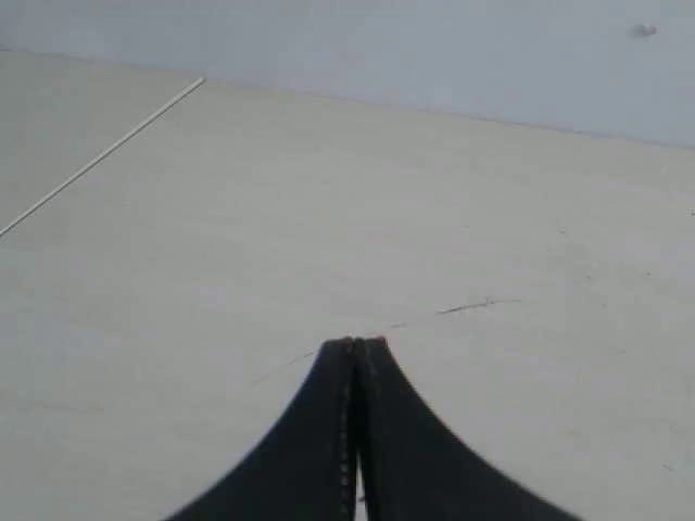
<question>What's the camera depth reading for the dark scratch at <460, 308>?
A: 0.81 metres B: 1.72 metres C: 0.18 metres D: 0.38 metres</question>
<answer>D: 0.38 metres</answer>
<question>What depth would a depth sensor at the camera report for point <541, 22>?
A: 0.38 metres B: 0.58 metres</question>
<answer>B: 0.58 metres</answer>
<question>The dark scratch at <460, 308> and point <546, 506>: distance?
A: 0.46 metres B: 0.33 metres C: 0.65 metres</question>
<answer>B: 0.33 metres</answer>
<question>how far away is point <595, 279> from the camera in this shot
A: 0.27 metres B: 0.42 metres</question>
<answer>B: 0.42 metres</answer>
